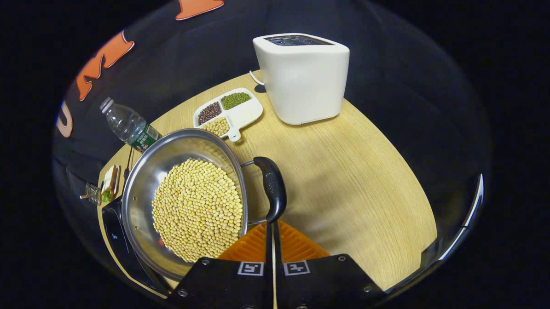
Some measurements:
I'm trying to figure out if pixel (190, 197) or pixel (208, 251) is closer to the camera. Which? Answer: pixel (208, 251)
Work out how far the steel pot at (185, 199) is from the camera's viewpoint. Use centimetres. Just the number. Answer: 21
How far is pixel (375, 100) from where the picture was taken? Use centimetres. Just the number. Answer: 47
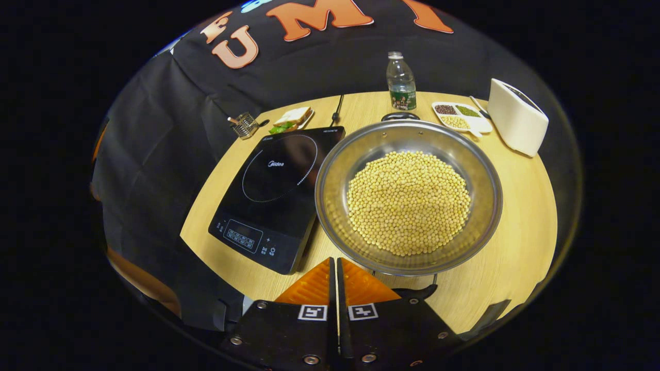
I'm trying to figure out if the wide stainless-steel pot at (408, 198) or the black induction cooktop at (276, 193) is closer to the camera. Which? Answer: wide stainless-steel pot
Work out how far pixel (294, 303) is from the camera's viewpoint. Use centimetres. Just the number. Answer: 7
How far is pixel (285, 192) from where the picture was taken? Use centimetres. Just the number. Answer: 28
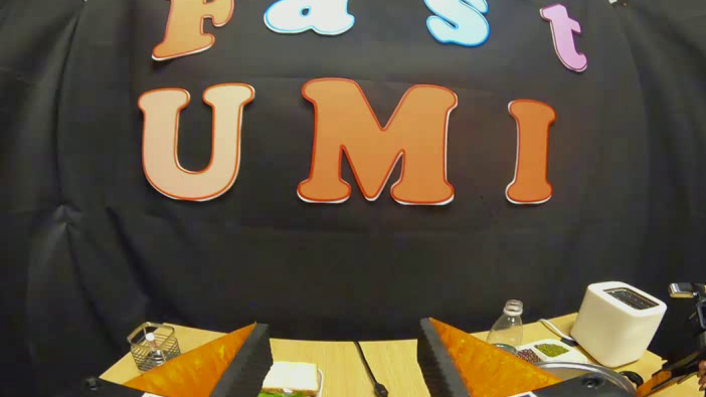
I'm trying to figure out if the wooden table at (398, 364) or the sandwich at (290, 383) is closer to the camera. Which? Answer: sandwich
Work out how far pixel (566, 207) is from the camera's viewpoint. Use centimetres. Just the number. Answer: 72
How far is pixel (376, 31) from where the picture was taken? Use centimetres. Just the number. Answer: 66
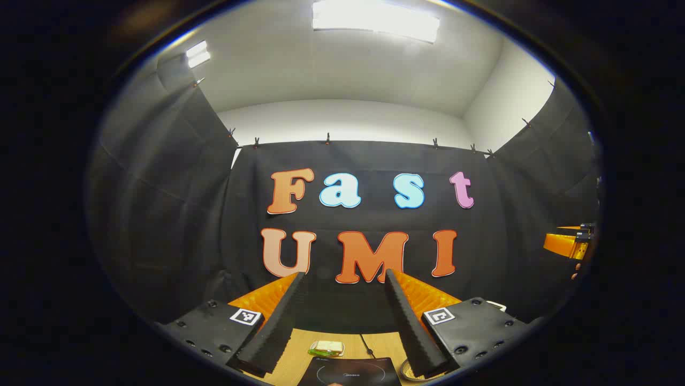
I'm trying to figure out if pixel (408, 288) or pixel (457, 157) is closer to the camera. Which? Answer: pixel (408, 288)
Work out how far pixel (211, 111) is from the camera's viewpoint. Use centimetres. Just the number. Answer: 72
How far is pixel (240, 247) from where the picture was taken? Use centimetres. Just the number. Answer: 78
